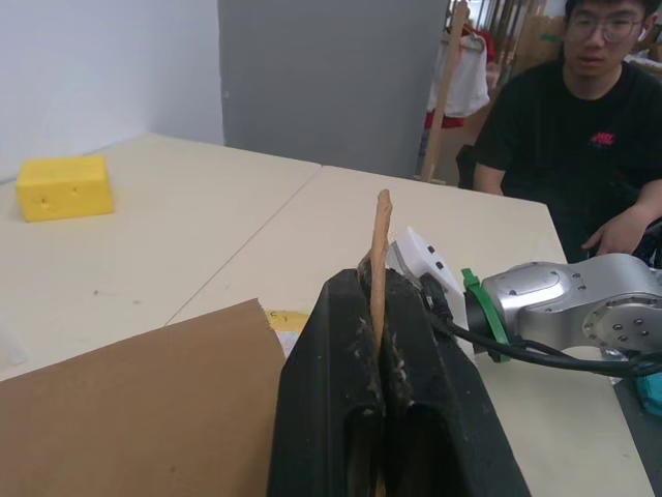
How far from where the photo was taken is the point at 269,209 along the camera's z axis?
0.572m

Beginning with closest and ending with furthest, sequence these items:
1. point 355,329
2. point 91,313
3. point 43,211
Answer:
point 355,329 < point 91,313 < point 43,211

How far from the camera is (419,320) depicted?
0.069m

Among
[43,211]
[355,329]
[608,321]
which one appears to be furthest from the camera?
[43,211]

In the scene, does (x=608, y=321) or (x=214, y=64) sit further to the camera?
(x=214, y=64)

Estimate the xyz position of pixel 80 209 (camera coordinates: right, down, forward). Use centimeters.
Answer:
(-31.0, -5.0, 50.0)

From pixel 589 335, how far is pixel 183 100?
870 mm

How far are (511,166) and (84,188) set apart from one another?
0.923 metres

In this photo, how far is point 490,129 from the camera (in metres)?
1.017

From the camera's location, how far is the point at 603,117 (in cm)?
91.6

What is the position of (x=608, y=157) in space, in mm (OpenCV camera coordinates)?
(640, -213, 936)

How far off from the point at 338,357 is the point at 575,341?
276 millimetres

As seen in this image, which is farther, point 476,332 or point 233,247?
point 233,247

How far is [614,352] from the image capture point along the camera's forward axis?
0.272m

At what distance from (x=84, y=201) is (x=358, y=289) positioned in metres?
0.527

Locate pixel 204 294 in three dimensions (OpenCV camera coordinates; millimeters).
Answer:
(-124, 44, 399)

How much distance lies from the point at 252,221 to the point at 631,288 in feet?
1.353

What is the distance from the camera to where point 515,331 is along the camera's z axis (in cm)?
28.0

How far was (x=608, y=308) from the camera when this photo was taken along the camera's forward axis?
258 millimetres

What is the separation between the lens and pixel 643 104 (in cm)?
90.0

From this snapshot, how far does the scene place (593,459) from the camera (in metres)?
0.283

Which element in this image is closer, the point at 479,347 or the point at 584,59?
the point at 479,347
